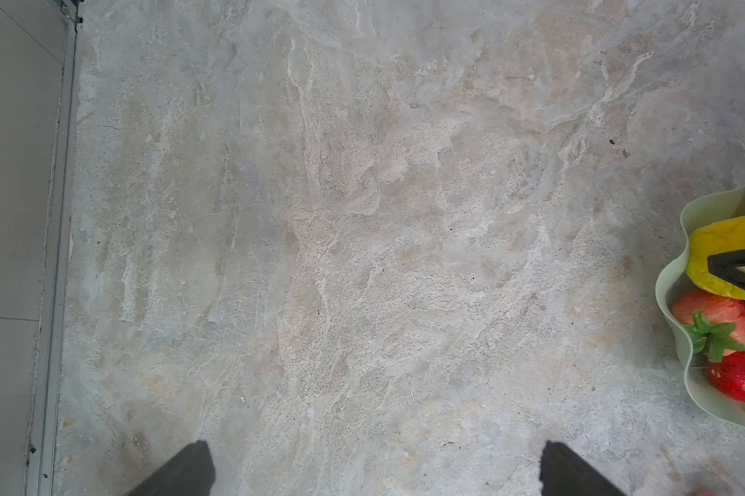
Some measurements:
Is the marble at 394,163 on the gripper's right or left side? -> Going by the photo, right.
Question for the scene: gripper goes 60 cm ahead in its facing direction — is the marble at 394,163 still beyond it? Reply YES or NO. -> NO
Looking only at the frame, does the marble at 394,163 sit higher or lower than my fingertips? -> In the frame, the marble at 394,163 appears higher than the fingertips.
